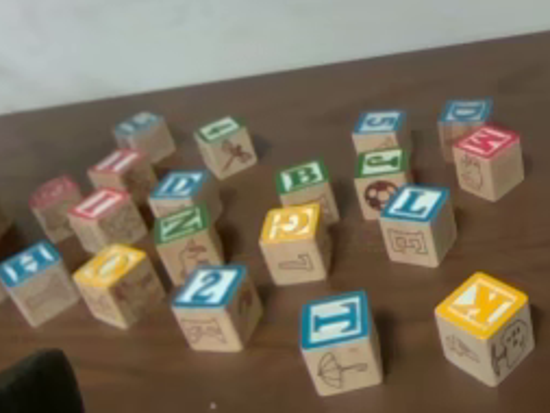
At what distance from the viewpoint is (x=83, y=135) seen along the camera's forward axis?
0.640 m

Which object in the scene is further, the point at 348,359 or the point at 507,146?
the point at 507,146

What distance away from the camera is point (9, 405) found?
3.48 inches

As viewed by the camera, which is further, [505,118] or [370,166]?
[505,118]

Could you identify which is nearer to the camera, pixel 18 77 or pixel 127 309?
pixel 127 309

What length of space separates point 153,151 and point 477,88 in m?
0.247

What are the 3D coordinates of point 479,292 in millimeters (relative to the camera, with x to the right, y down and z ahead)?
(88, 37, 297)

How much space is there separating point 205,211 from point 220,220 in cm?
4.5

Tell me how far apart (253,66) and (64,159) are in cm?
17.6

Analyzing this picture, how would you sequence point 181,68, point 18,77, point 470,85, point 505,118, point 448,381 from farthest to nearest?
1. point 18,77
2. point 181,68
3. point 470,85
4. point 505,118
5. point 448,381

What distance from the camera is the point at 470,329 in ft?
0.929

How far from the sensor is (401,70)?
57.7 cm

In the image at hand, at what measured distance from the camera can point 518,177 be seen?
0.398 meters

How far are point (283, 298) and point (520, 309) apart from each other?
0.455ft

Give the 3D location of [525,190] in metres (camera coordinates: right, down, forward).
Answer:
(0.146, -0.009, 0.396)

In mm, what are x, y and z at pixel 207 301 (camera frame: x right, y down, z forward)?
(-29, 44, 350)

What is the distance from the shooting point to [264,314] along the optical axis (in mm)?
379

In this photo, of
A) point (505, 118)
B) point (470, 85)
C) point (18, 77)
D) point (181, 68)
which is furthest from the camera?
point (18, 77)

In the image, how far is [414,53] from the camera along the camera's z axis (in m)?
0.599

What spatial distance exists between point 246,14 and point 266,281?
0.303 m

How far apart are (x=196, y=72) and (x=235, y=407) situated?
400 millimetres

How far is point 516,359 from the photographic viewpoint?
0.293 metres

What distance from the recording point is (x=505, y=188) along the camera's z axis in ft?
1.296
